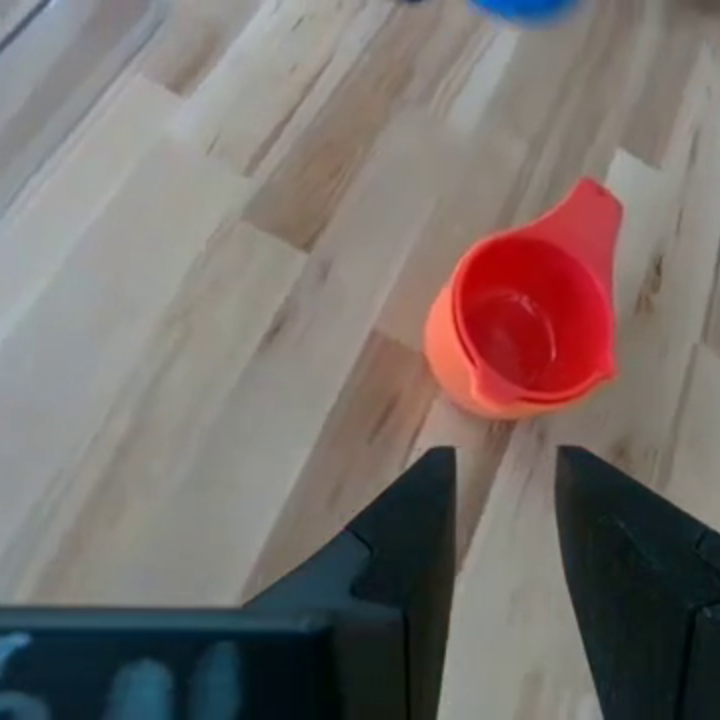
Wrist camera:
left/right shift for the orange-red cup @ [519, 331]: right by 2 cm
the orange-red cup @ [519, 331] offset from fingertips along pointing direction: 23 cm
